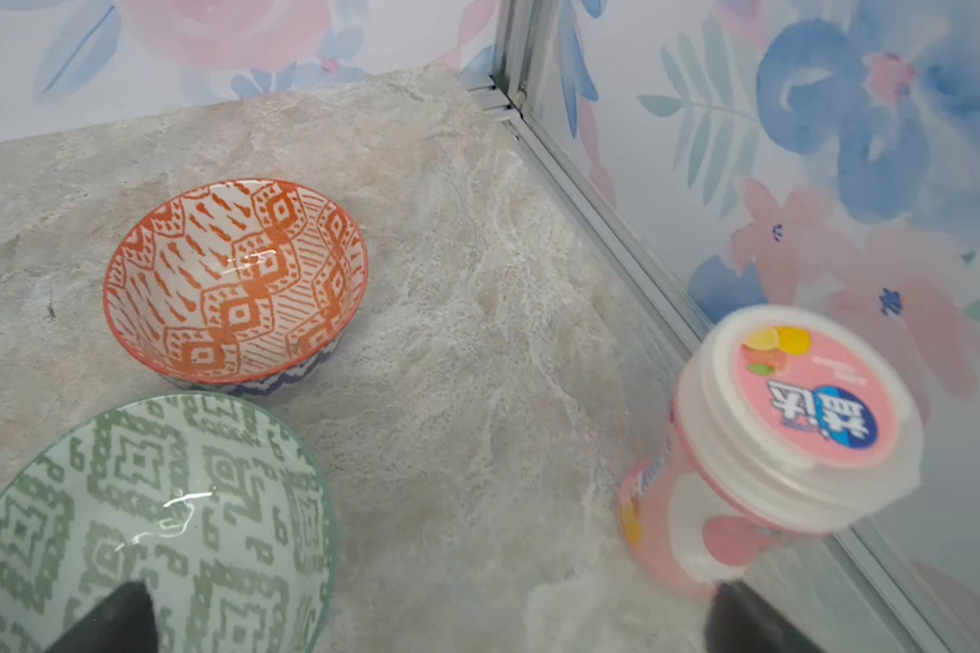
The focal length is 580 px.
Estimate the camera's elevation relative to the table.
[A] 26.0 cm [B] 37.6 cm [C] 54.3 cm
A
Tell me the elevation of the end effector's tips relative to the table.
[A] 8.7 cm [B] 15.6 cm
B
